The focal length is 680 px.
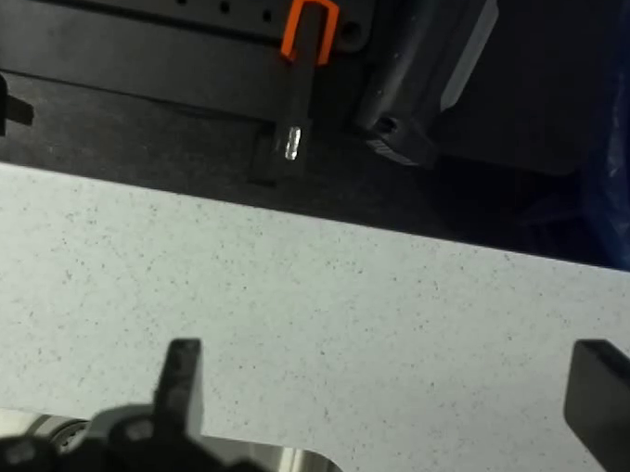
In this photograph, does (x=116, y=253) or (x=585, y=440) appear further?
(x=116, y=253)

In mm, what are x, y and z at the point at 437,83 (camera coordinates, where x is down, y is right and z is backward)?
(-87, 70, -407)

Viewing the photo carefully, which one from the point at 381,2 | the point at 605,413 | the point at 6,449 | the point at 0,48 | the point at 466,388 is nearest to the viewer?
the point at 6,449

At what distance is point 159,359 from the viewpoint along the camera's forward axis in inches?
16.58

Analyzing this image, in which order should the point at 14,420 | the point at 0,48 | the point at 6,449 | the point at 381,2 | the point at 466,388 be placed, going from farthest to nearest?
the point at 14,420
the point at 466,388
the point at 381,2
the point at 0,48
the point at 6,449

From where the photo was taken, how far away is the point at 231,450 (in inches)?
18.68

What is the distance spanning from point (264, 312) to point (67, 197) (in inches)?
5.54

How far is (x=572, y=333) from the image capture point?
46.4cm

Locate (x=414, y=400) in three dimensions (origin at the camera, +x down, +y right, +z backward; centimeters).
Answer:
(10.9, 6.5, -45.2)

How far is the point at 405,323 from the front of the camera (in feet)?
1.459

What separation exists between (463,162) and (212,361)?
21.5 centimetres

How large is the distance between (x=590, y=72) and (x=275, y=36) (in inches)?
8.01

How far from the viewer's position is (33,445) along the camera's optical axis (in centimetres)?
10.4

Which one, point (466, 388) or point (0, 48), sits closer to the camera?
point (0, 48)

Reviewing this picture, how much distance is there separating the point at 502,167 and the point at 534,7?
10.2cm

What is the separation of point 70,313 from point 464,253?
251mm

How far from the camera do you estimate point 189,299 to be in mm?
421

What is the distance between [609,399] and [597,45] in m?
0.365

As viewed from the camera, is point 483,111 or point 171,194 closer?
point 171,194

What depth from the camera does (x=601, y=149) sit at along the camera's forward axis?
65.4 centimetres

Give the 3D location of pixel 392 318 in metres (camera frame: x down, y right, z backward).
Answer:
(0.054, 0.049, -0.443)

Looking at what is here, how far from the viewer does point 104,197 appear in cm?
40.6

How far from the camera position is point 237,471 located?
9.5 centimetres
